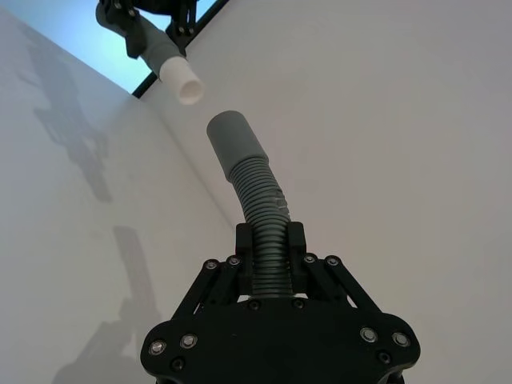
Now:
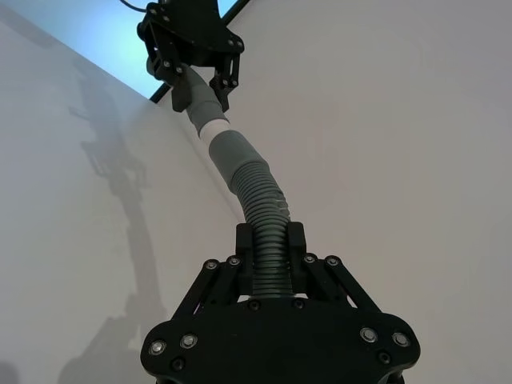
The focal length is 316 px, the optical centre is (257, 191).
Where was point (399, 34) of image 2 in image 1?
[378, 31]
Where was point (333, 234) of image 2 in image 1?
[315, 226]
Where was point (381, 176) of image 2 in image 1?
[361, 168]
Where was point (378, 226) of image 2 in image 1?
[358, 217]
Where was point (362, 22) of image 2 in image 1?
[342, 19]
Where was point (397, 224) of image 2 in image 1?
[377, 215]
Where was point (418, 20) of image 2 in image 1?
[396, 18]
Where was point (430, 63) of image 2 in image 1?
[407, 59]
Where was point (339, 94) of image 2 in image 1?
[320, 89]
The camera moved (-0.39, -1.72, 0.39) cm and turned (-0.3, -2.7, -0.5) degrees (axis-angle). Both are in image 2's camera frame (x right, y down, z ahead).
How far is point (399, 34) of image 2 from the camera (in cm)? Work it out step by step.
In image 1: (378, 31)
Lens distortion: small
Without the rotation = (378, 31) rotated by (0.3, 2.7, 0.5) degrees = (397, 27)
Shift in y = 27 − 34 = -7 px, too small to triangulate
Depth ≈ 65.4 cm
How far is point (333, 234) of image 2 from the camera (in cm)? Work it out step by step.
In image 1: (315, 226)
Lens distortion: small
Without the rotation = (315, 226) rotated by (0.3, 2.7, 0.5) degrees = (330, 225)
Shift in y = 225 − 234 = -9 px, too small to triangulate
Depth ≈ 62.0 cm
